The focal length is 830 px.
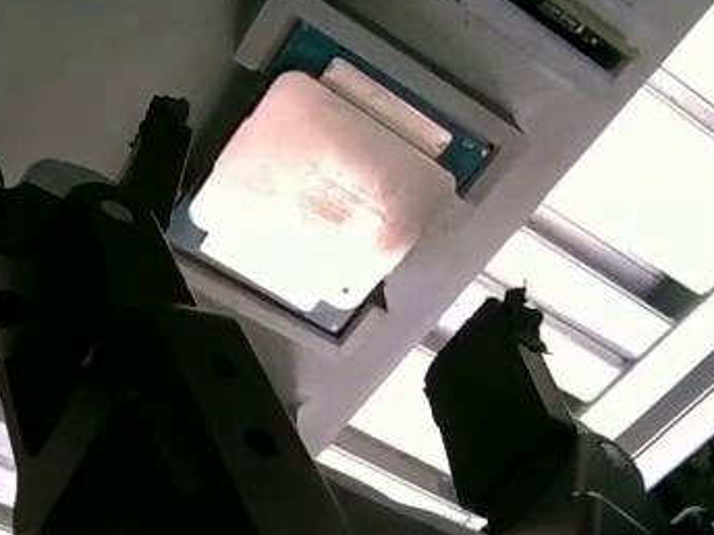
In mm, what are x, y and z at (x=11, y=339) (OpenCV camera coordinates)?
(-43, 9, 100)

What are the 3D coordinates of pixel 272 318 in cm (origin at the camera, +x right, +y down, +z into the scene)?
(-1.9, 1.1, 18.1)

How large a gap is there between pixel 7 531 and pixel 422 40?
0.185 m

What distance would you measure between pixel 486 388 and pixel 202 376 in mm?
70

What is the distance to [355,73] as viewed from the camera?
0.156m

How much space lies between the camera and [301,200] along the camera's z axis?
0.166 m

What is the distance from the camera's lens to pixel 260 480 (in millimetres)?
73

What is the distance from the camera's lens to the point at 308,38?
153 mm

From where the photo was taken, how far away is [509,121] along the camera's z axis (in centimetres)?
17.3

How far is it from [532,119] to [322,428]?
0.308 ft

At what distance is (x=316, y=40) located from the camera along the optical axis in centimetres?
15.3

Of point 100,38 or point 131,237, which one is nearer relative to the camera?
point 131,237

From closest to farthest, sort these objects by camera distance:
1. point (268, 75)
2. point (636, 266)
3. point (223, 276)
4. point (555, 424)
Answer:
1. point (555, 424)
2. point (268, 75)
3. point (223, 276)
4. point (636, 266)

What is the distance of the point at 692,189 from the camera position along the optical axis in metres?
0.196

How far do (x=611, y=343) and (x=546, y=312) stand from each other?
0.066 ft

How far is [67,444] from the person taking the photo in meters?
0.094

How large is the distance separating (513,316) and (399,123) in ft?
0.143

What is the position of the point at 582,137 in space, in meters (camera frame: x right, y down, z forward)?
(0.047, -0.027, 0.179)

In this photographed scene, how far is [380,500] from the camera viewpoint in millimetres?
90

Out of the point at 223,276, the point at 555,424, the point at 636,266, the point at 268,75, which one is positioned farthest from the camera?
the point at 636,266

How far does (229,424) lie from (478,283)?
134mm

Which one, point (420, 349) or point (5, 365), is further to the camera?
point (420, 349)

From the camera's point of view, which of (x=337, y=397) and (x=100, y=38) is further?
(x=337, y=397)
